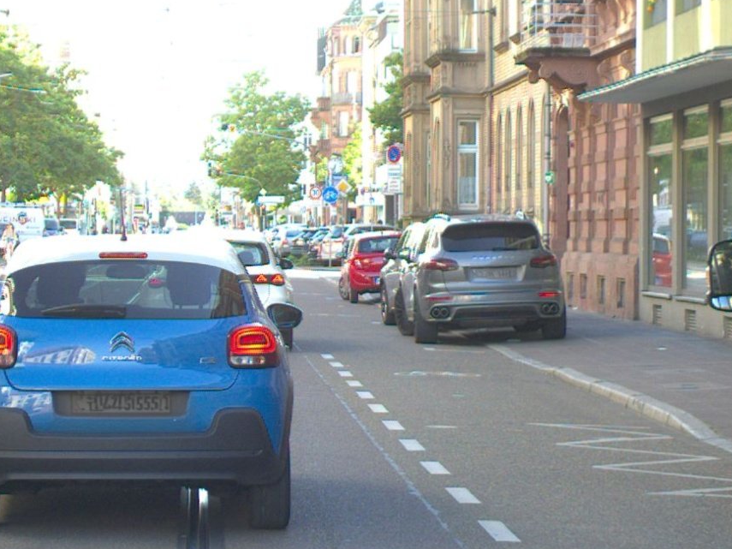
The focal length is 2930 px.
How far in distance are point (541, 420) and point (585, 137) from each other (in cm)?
3283

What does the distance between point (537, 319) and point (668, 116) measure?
696 centimetres

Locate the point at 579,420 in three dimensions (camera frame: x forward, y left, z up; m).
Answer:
(23.58, -1.71, -1.16)

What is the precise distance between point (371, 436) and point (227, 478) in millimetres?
7359

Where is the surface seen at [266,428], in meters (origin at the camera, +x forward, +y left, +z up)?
(13.92, 0.47, -0.73)

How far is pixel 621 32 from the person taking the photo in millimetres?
49416

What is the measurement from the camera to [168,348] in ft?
45.6

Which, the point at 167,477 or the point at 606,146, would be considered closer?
the point at 167,477

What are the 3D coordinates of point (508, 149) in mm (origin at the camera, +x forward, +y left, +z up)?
(68822, -3332, 2895)

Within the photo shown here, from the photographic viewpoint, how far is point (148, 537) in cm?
1439

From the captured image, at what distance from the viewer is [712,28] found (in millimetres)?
40115

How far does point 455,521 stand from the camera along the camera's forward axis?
51.0 ft

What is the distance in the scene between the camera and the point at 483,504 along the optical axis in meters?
16.4

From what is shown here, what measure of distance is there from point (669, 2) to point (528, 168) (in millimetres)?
23040

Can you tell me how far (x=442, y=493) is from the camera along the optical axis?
1698 centimetres

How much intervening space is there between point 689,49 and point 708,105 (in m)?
1.42

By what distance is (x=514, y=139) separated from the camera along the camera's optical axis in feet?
224

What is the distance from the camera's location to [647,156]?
47.0m

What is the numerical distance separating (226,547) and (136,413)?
79 cm
